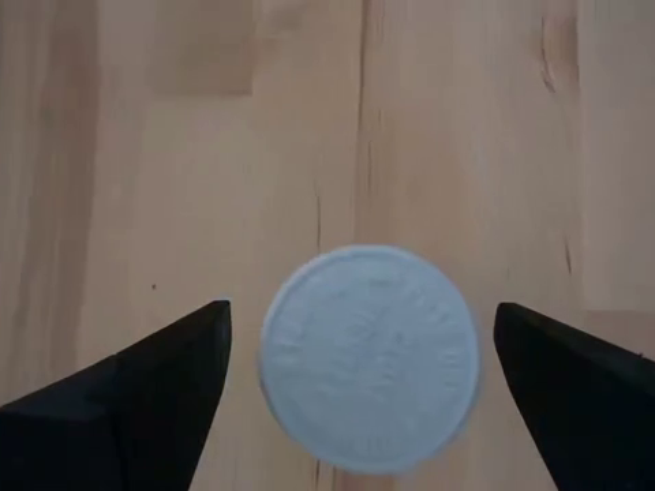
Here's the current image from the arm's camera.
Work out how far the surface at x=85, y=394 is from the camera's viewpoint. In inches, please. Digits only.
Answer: 2.4
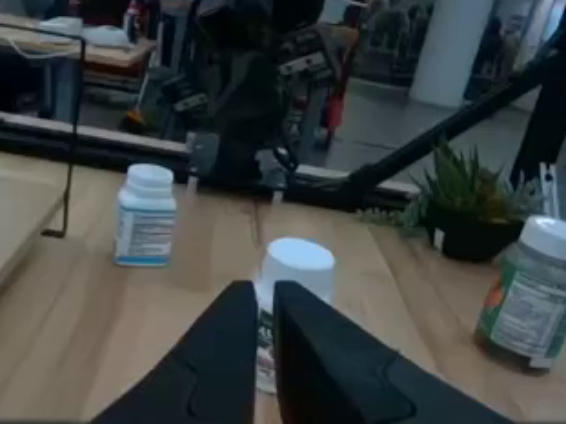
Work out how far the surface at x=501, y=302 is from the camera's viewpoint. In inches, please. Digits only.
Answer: 19.3
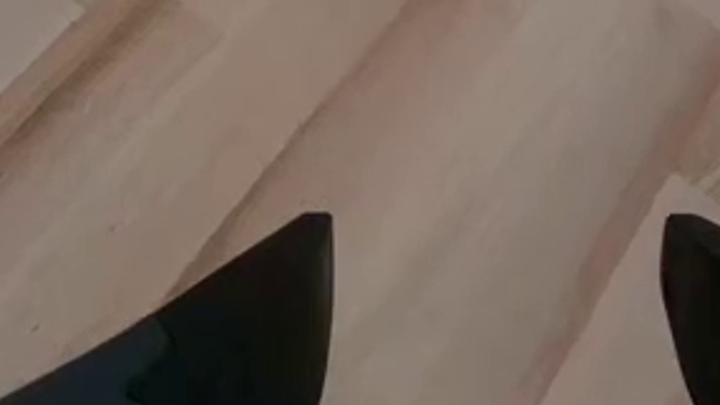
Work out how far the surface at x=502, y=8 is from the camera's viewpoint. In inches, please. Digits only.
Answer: 14.0
